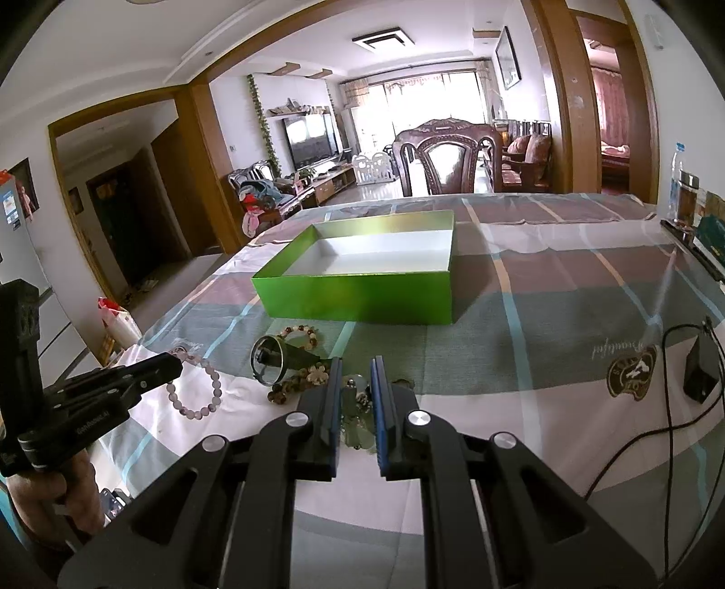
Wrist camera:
**Please identify which of the surface at (x=543, y=142) and the surface at (x=551, y=271) is nearest the camera.
(A) the surface at (x=543, y=142)
(B) the surface at (x=551, y=271)**
(B) the surface at (x=551, y=271)

**Which is nearer in depth, the surface at (x=143, y=377) or the surface at (x=142, y=292)?
(A) the surface at (x=142, y=292)
(B) the surface at (x=143, y=377)**
(B) the surface at (x=143, y=377)

**What depth does the camera see the surface at (x=476, y=73) at?
(A) 6545mm
(B) 3898mm**
(B) 3898mm

**What's the distance to the surface at (x=318, y=373) from the camera position?
(A) 279mm
(B) 130mm**
(A) 279mm

**Estimate the distance from the camera to the surface at (x=402, y=507).
(A) 469mm
(B) 162mm
(C) 276mm**
(B) 162mm

**What is the Euclidean distance between the surface at (x=476, y=73) and the surface at (x=142, y=292)?
(A) 11747mm
(B) 7091mm**
(B) 7091mm

